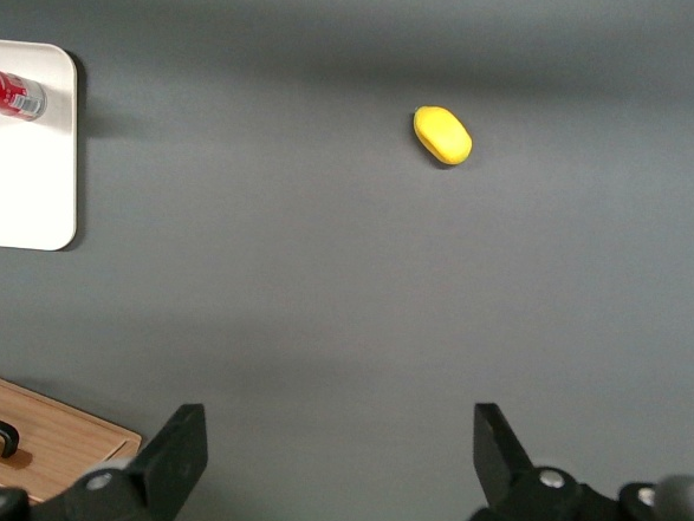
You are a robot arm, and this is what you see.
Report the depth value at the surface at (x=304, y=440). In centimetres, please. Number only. 64.1
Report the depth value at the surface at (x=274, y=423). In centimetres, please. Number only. 63.6
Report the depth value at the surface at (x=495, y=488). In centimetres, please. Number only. 11.8
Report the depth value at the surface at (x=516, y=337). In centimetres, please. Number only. 61.2
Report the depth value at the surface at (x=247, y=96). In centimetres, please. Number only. 55.5
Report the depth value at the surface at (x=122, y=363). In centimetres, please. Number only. 62.3
